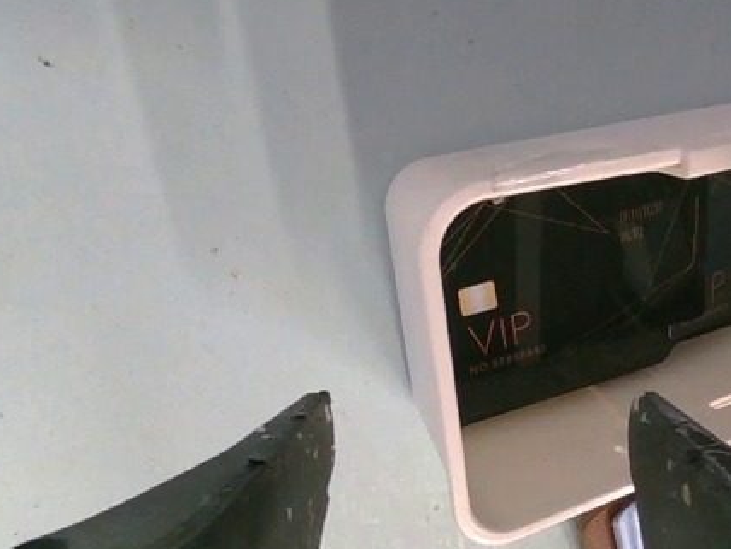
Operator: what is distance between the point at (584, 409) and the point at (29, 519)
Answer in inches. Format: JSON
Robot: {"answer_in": 6.4}
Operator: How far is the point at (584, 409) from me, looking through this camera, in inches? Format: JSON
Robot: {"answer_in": 8.6}
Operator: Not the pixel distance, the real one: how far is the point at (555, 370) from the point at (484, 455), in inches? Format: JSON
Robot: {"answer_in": 1.4}
